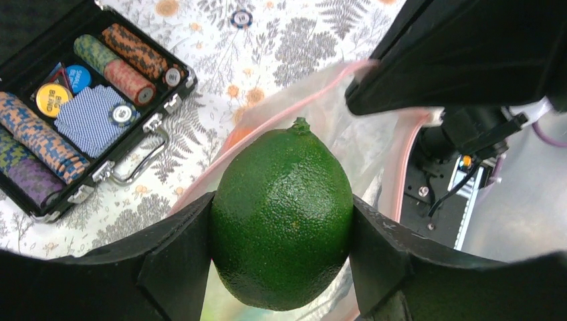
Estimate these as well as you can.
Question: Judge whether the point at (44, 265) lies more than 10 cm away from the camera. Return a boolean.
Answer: False

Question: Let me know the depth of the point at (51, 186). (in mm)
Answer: 379 mm.

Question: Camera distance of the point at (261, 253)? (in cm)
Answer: 10.6 cm.

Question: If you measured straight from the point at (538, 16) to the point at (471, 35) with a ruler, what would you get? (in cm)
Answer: 2.0 cm.

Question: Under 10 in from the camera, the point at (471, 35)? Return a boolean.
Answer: True

